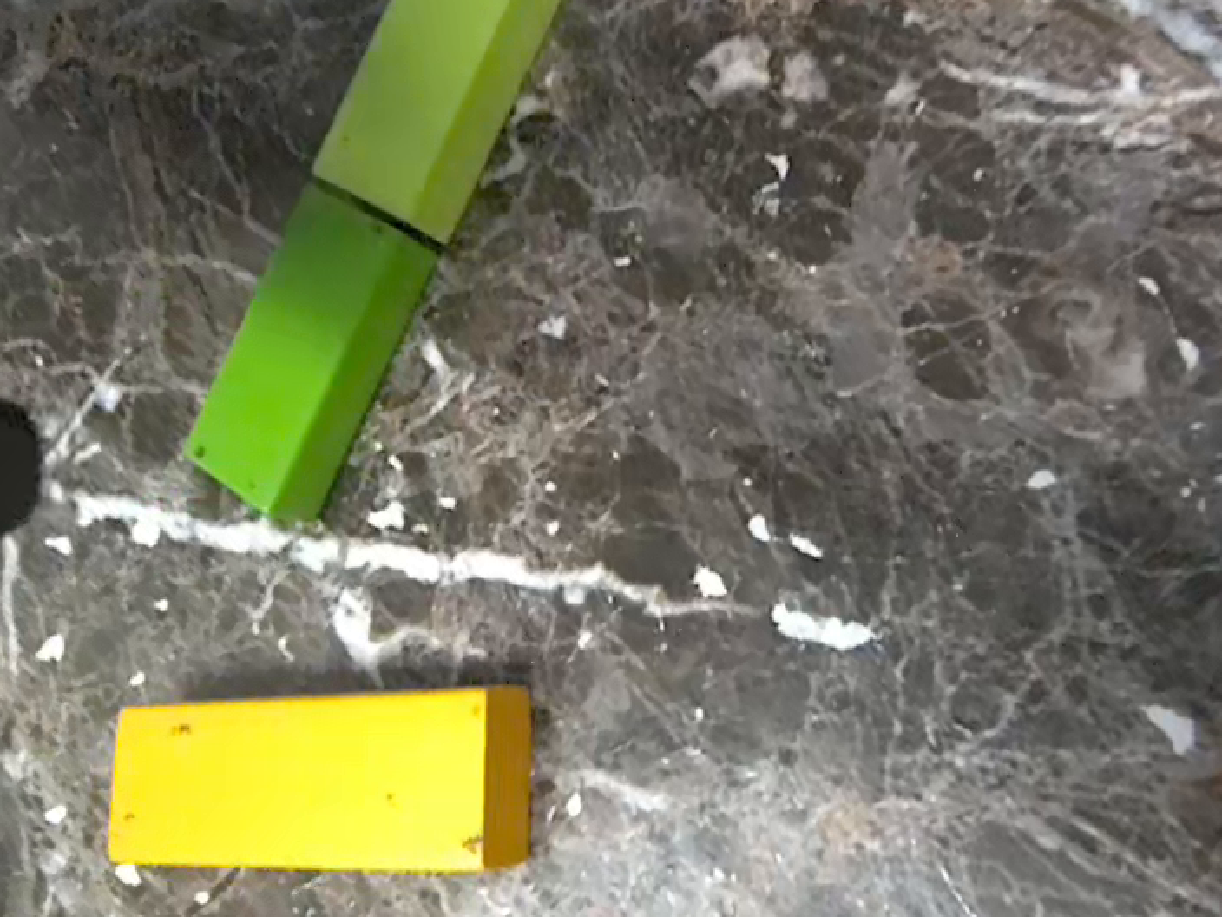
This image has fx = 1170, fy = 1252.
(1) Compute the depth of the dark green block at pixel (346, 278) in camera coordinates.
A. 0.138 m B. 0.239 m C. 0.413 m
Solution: B. 0.239 m
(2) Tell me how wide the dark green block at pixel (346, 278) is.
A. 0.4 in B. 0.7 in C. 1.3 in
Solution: C. 1.3 in
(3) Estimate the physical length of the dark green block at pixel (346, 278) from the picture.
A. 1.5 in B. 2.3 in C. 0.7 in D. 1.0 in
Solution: B. 2.3 in
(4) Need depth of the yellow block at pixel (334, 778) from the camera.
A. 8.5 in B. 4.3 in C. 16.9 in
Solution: A. 8.5 in
